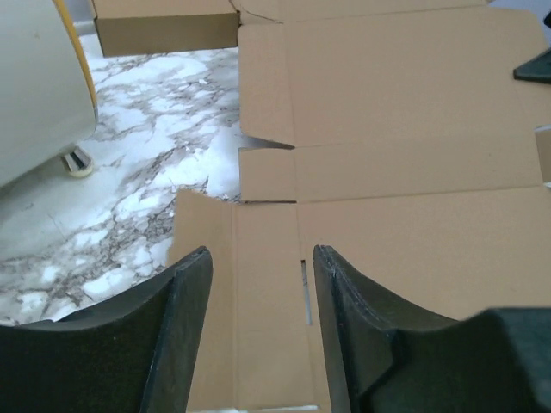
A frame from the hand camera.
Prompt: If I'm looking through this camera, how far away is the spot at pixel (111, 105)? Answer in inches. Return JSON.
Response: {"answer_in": 15.2}

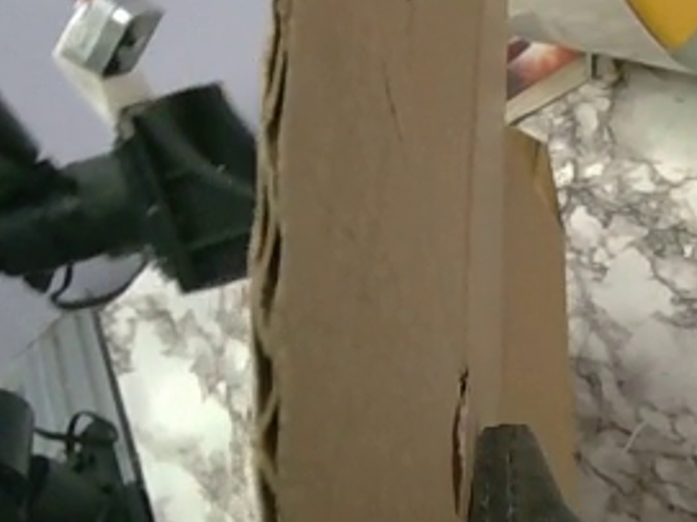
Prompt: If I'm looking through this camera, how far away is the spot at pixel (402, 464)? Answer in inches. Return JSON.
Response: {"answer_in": 3.3}

